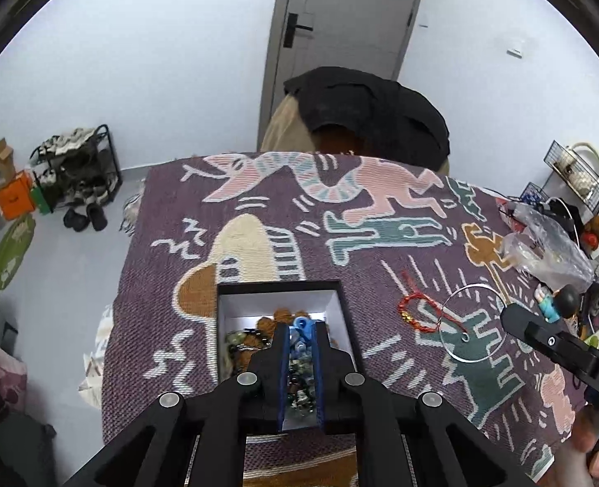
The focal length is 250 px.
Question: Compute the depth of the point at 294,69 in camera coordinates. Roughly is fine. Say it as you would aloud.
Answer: One hundred twenty-eight centimetres

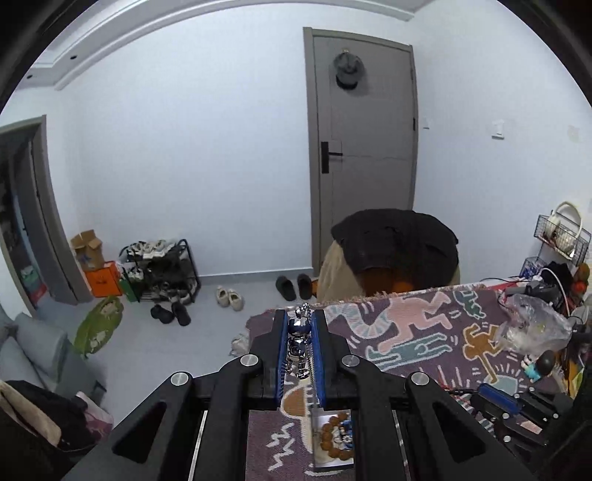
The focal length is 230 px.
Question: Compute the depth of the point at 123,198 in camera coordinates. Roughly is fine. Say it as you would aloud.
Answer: One hundred forty-five centimetres

